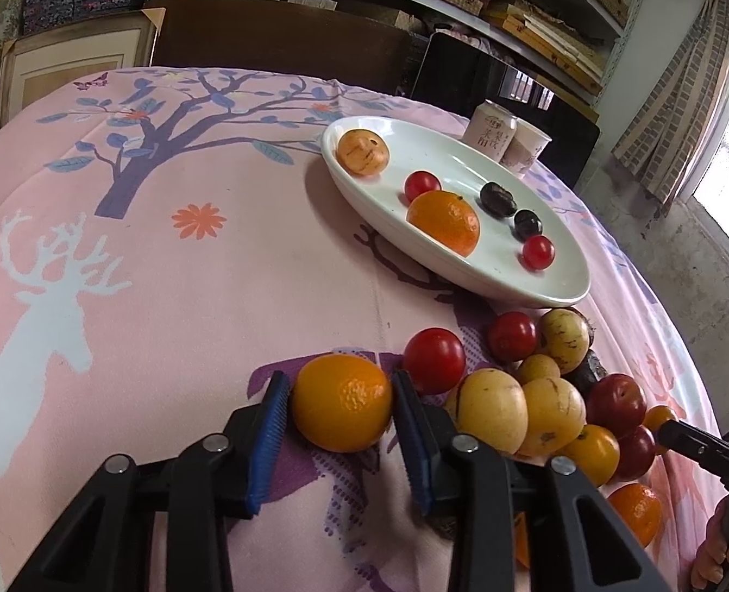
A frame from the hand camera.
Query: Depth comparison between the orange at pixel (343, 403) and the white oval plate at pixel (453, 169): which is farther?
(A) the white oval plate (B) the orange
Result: A
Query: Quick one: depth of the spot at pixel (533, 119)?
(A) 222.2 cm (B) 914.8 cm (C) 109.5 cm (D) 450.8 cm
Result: C
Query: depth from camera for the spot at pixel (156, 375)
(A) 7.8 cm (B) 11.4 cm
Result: B
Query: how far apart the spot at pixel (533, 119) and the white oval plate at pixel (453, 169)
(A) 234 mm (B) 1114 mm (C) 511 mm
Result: B
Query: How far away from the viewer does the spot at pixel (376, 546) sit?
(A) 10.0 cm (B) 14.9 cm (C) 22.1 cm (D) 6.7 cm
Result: A
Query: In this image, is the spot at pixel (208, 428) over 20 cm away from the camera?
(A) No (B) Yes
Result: A
